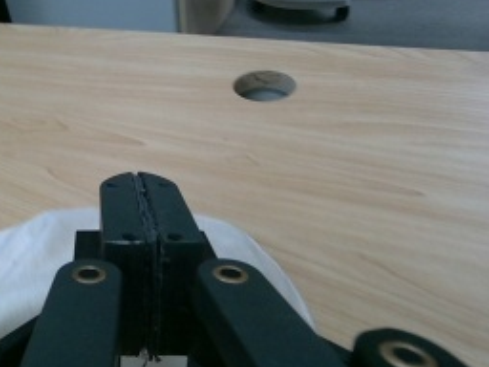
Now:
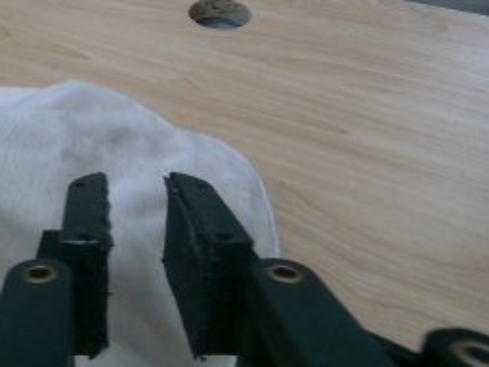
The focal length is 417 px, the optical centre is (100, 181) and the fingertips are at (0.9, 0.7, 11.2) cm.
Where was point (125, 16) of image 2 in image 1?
[172, 98]
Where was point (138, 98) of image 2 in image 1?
[198, 179]
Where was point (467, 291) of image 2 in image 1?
out of view
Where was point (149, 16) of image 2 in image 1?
[196, 96]
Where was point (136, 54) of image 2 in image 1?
[189, 135]
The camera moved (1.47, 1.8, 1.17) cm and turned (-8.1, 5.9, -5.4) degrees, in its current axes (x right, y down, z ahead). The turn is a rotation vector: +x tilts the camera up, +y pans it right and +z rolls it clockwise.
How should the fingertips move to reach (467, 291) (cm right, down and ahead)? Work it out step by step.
In image 1: out of view, so can't triangulate
Depth by eye ≈ 18.0 cm
Right of the camera ≈ 16.0 cm
Down from the camera ≈ 4.8 cm
From the fingertips = (right, down, depth) − fingertips = (16.0, 4.8, 18.0) − (0.9, 0.7, 11.2) = (15.1, 4.1, 6.8) cm
Would closing now pinch that exact spot? no
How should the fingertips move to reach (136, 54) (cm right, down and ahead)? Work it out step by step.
In image 1: (189, 135)
Lens distortion: small
With the camera's turn undone = (189, 135) rotated by (8.1, -5.9, 5.4) degrees = (153, 82)
Shift in y = 82 − 54 = 28 px
Pixels from centre = 82 − 181 = -99 px
Depth = (focal length × move down − pixels from centre × move ahead) / shift = (417 × 1.8 − (-99) × 1.17) / 28 = (750.6 − (-115.83)) / 28 = 866.43 / 28 = 30.9 cm
Right of the camera = (x − centre x) × depth / focal length = (136 − 100) × 30.9 / 417 = 2.7 cm
Down from the camera = (y − centre y) × depth / focal length = (54 − 181) × 30.9 / 417 = -9.4 cm
From the fingertips = (right, down, depth) − fingertips = (2.7, -9.4, 30.9) − (0.9, 0.7, 11.2) = (1.8, -10.1, 19.7) cm
Would closing now pinch that exact spot? no
